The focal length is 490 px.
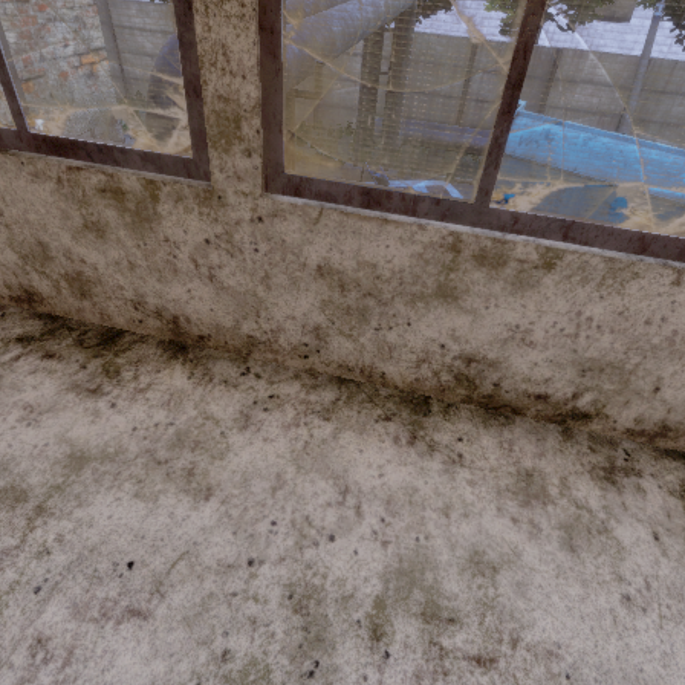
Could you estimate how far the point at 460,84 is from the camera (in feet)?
63.4

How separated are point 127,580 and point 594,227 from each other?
1.91 m

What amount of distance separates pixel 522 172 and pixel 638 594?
1436 centimetres

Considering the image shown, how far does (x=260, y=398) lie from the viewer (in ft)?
7.10

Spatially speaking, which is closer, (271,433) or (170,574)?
(170,574)

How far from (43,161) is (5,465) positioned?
1206 millimetres

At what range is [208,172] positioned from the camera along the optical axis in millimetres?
1879

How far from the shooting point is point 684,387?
1.92 meters

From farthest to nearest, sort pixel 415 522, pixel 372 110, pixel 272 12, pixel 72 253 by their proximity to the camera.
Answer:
pixel 372 110 → pixel 72 253 → pixel 415 522 → pixel 272 12

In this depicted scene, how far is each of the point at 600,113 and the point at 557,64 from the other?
2.45m

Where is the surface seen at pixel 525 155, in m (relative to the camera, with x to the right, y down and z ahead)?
(4.98, -5.06, 13.95)

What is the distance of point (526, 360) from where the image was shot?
202cm

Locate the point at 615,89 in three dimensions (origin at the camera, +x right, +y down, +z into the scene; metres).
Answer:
(9.68, -8.89, 18.37)

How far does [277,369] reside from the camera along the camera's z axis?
7.62ft

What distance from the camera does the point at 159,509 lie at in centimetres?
169

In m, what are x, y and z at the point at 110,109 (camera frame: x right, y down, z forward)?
(-2.76, -2.74, 6.02)

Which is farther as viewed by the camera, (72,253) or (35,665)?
(72,253)

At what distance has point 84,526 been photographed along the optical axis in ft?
5.30

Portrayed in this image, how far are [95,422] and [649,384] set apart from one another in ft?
7.35

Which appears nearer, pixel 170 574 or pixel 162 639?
pixel 162 639

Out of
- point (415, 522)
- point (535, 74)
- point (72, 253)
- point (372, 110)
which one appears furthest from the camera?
point (535, 74)

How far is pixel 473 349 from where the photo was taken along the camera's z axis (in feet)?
6.72

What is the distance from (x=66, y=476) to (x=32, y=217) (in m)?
1.18
